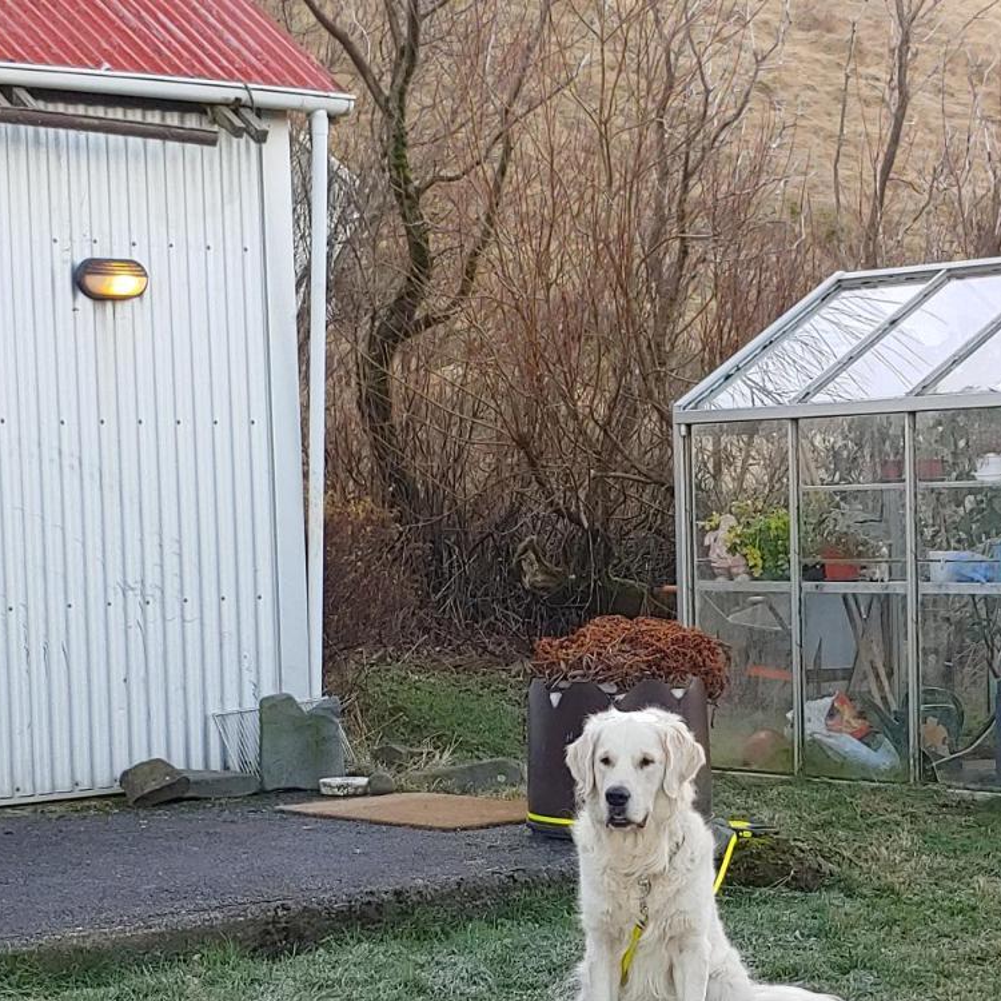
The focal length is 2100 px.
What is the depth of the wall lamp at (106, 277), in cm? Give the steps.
Opposite edges: (72, 279), (148, 281)
True size ≈ 37.3 cm
Size in the image = √((148 − 72)² + (281 − 279)²) = 76 px
Distance from the camera = focal length × true size / size in the image = 2100 × 37.3 / 76 = 1030.7 cm
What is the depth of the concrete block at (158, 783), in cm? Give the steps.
Opposite edges: (118, 783), (189, 783)
True size ≈ 35.0 cm
Size in the image = 189 − 118 = 71 px
Distance from the camera = focal length × true size / size in the image = 2100 × 35.0 / 71 = 1035.2 cm
